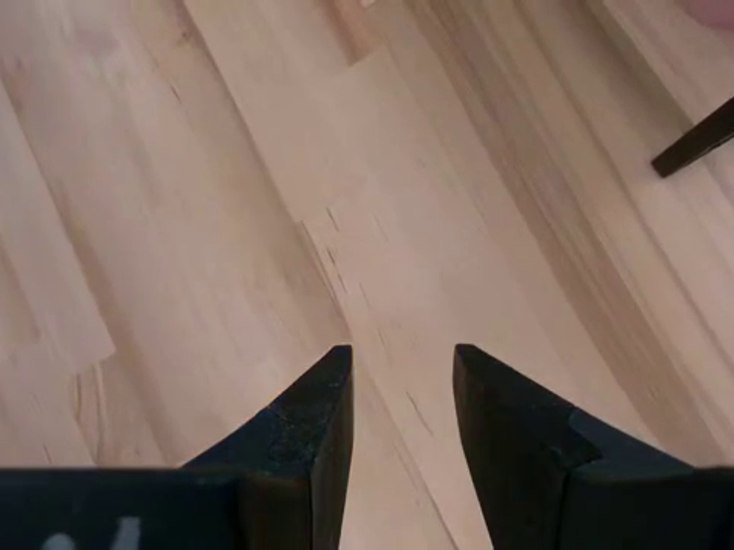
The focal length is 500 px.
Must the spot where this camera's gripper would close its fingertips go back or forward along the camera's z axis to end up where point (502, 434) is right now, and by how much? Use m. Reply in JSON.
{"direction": "back", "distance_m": 0.031}

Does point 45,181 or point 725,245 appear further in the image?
point 45,181

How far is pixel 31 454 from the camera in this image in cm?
31.6

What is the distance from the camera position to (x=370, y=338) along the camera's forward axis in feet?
0.91

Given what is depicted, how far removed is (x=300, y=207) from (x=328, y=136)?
0.143 feet

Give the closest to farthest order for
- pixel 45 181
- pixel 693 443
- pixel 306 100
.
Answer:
pixel 693 443 < pixel 306 100 < pixel 45 181

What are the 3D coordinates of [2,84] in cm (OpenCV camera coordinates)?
(-24.7, -12.9, 33.2)

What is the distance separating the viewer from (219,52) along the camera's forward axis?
0.990ft

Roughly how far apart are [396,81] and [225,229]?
0.13m

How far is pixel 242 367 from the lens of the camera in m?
0.29

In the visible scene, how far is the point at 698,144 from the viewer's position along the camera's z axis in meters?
0.21

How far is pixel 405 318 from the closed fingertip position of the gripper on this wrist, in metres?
0.17

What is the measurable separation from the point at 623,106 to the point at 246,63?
0.698ft

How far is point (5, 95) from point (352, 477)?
0.34 meters

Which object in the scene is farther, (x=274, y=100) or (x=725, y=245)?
(x=274, y=100)

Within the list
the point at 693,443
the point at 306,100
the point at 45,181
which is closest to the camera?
the point at 693,443

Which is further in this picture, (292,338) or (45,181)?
(45,181)

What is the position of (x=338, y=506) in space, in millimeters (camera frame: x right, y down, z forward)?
(-5, 39, 83)

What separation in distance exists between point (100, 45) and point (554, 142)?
11.36 inches

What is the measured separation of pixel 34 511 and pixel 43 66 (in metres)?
0.38

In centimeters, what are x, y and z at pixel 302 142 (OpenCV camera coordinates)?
(-3.8, -7.7, 28.9)

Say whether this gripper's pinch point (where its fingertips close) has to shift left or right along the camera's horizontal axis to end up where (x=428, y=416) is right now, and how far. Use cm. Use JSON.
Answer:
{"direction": "right", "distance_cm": 2.4}

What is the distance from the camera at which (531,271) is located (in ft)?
0.86

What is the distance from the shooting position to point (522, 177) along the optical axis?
10.43 inches

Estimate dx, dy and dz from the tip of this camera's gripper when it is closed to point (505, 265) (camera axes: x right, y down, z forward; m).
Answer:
(0.064, -0.024, 0.156)

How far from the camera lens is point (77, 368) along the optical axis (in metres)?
0.31

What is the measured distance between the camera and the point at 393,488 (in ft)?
0.89
